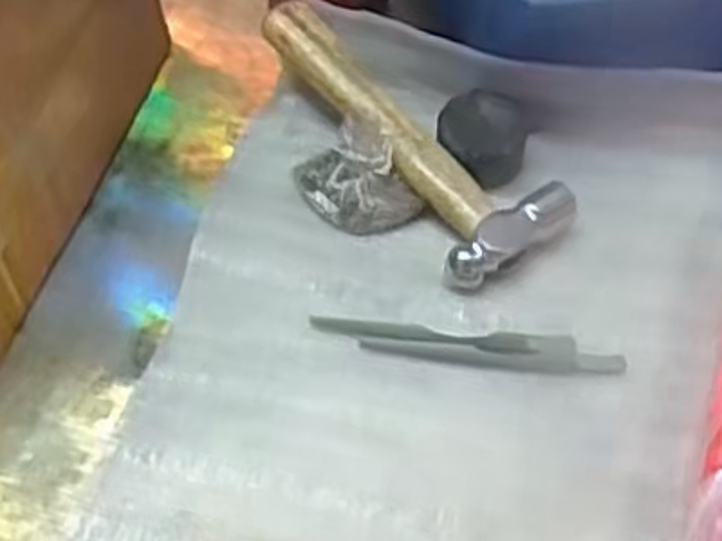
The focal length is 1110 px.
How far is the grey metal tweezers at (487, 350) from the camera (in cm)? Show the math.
Edge pixels: (324, 331), (622, 356)
True span across the line of sight ≈ 11.8 cm
Apparent span = √((622 − 324)² + (356 − 331)²) = 299 px
Depth = focal length × true span ÷ apparent span = 1110 × 11.8 ÷ 299 = 43.8 cm
